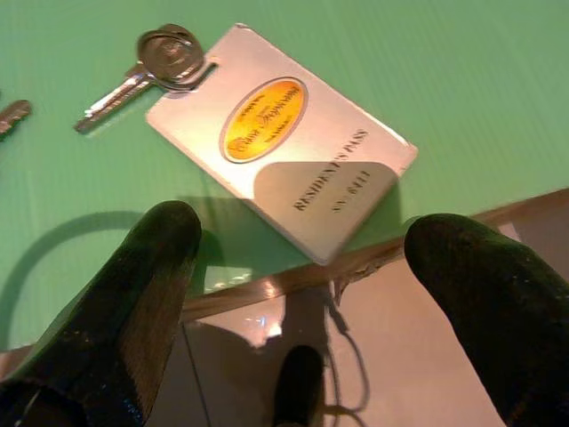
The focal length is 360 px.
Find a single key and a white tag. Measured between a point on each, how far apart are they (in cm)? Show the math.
Single key: pixel (147, 67), depth ≈ 13.2 cm
White tag: pixel (284, 133), depth ≈ 12.7 cm
Gap in the image plane ≈ 5.7 cm
Depth gap = 13.2 - 12.7 = 0.5 cm
Straight-line distance = √(gap in the image plane² + depth gap²) = √(5.7² + 0.5²) = 5.7 cm
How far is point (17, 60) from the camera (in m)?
0.15
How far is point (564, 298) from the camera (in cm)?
6.0
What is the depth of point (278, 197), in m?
0.12
